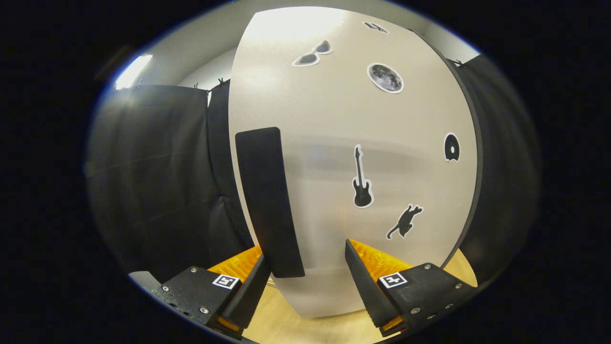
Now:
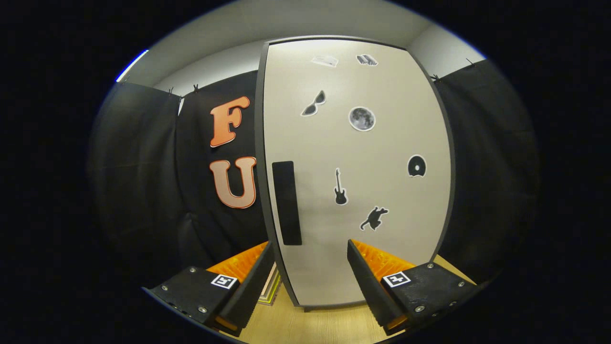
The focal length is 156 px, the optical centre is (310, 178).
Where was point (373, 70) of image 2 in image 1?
[386, 37]
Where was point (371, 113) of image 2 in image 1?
[396, 73]
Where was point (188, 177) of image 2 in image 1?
[221, 166]
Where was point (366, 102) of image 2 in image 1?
[387, 62]
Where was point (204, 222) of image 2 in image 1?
[237, 209]
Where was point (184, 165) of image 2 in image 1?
[217, 154]
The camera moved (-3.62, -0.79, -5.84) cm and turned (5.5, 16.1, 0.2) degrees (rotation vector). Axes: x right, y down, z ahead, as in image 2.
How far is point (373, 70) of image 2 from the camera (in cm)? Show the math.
In image 1: (386, 37)
Lens distortion: too large to triangulate
Estimated depth ≈ 20.5 cm
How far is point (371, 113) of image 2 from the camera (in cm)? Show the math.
In image 1: (396, 73)
Lens distortion: too large to triangulate
Estimated depth ≈ 21.6 cm
